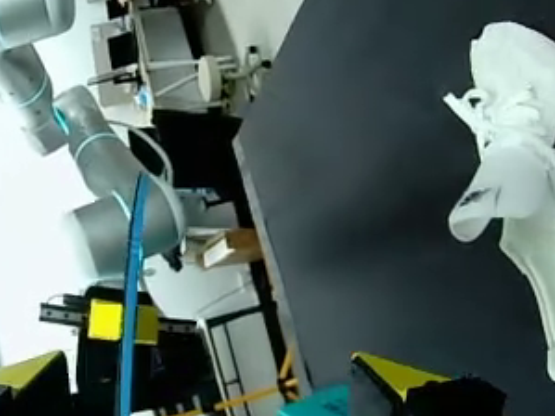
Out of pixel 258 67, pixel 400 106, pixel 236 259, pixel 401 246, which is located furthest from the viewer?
pixel 236 259

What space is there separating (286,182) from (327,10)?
39.7 centimetres

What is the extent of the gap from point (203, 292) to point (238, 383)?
0.85m

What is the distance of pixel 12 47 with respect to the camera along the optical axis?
1.210 ft

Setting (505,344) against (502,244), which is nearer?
(502,244)

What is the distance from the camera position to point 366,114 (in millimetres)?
547

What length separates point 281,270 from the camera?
3.244ft

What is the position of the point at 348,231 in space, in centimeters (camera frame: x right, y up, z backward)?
(12.1, -3.9, -66.2)

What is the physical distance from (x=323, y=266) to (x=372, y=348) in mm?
195

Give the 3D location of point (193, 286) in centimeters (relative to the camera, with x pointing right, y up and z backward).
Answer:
(-68.5, -65.9, -316.6)

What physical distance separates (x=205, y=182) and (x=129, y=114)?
1.71 meters

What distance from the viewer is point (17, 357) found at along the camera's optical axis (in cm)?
251.2

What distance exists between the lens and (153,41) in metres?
3.62

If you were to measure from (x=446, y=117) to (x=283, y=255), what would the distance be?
616 millimetres

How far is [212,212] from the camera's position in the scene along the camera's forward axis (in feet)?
9.72

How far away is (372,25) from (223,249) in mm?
2381

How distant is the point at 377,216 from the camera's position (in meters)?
0.57

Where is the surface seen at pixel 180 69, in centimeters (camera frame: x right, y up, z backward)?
(-82.3, 123.1, -324.4)

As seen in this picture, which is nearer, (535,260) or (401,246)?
(535,260)

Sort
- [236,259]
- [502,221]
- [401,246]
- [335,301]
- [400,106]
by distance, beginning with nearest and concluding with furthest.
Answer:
1. [502,221]
2. [400,106]
3. [401,246]
4. [335,301]
5. [236,259]

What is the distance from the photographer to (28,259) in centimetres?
273.8

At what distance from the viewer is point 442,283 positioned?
1.532 feet

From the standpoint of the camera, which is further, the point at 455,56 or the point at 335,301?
the point at 335,301
